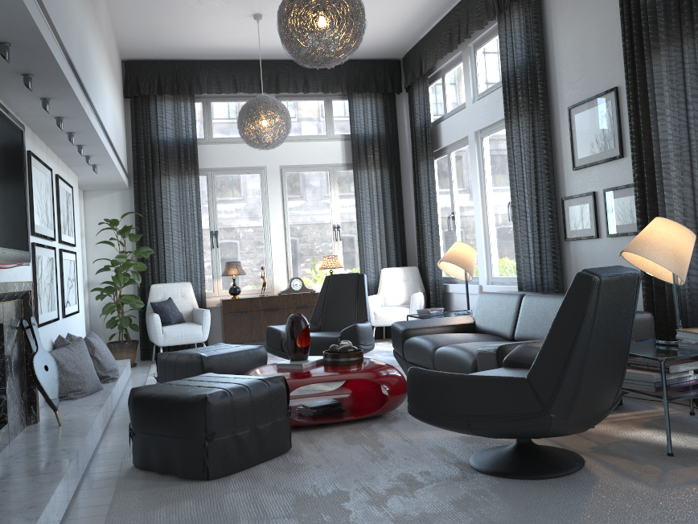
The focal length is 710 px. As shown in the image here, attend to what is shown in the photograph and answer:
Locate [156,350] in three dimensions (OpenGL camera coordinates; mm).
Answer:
(-2085, -955, -7713)

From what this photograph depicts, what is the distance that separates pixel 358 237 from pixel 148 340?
261 centimetres

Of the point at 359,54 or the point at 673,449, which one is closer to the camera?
the point at 673,449

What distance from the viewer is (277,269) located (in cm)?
818

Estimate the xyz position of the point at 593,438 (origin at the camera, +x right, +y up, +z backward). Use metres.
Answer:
(1.15, -0.83, -3.40)

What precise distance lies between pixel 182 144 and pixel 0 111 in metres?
4.71

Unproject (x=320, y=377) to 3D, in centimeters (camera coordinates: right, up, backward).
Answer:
(-16, -63, -396)

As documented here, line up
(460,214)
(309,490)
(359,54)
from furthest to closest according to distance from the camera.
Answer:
(359,54) > (460,214) > (309,490)

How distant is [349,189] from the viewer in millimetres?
8425

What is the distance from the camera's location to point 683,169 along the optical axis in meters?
3.90

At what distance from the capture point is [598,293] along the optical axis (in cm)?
262

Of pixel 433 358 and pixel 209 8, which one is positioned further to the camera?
pixel 209 8

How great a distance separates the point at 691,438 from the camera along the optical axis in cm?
330

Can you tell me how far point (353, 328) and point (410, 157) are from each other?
3761 millimetres

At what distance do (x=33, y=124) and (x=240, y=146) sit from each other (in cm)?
387

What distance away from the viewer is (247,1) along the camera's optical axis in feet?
20.6

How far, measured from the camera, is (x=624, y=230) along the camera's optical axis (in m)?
4.67

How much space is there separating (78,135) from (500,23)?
352cm

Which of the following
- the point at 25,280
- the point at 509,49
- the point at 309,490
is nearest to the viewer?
the point at 309,490

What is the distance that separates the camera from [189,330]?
7.17 metres

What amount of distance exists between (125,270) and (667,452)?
17.5 ft

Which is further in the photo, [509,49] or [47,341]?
[509,49]

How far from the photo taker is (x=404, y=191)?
8557 millimetres
